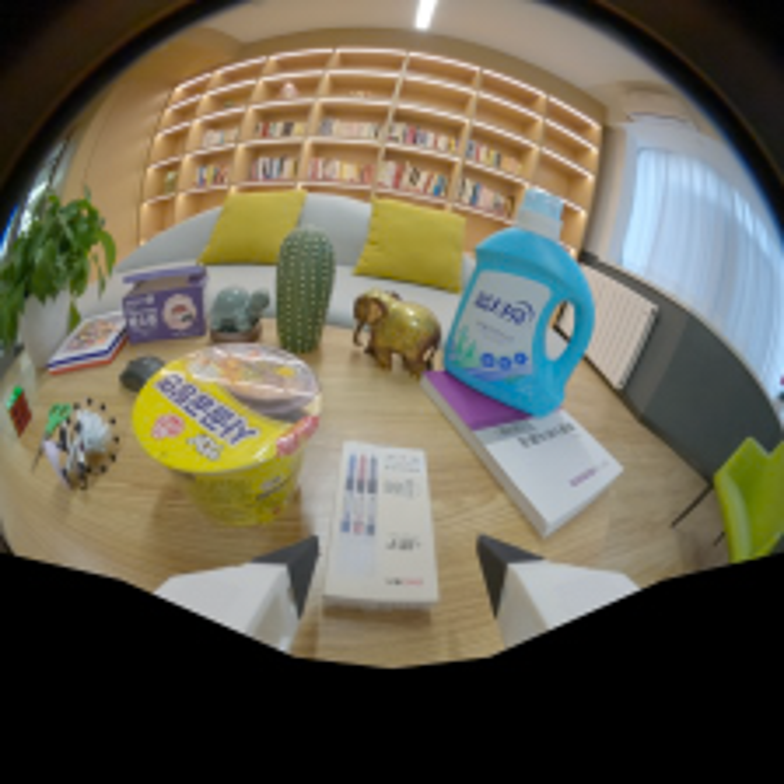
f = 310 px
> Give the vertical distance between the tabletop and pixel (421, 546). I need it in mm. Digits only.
25
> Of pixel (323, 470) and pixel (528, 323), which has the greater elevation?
pixel (528, 323)
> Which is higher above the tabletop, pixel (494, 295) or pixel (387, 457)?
pixel (494, 295)
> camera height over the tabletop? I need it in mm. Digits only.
223
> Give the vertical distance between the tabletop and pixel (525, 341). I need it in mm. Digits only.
110
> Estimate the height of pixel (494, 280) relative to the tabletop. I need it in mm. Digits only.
166
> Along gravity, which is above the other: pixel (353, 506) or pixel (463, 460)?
pixel (353, 506)
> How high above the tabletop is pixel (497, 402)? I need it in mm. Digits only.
19
